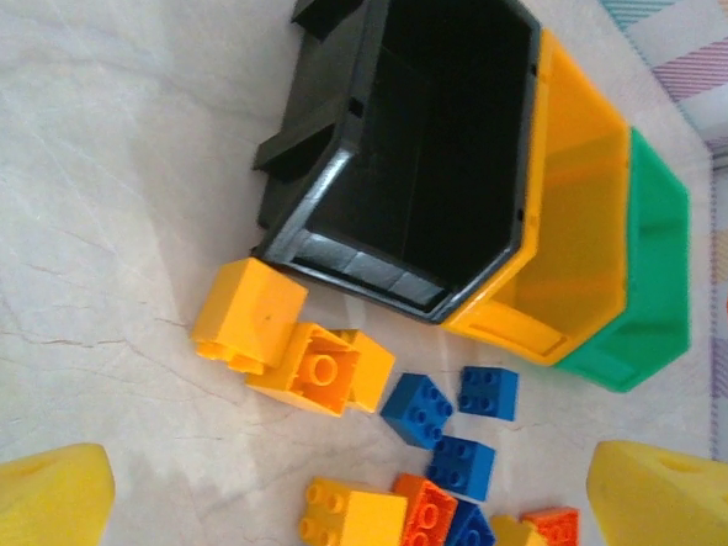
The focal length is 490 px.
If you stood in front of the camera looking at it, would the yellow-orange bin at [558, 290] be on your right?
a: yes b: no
b
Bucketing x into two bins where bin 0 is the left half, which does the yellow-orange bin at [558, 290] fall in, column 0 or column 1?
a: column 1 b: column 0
a
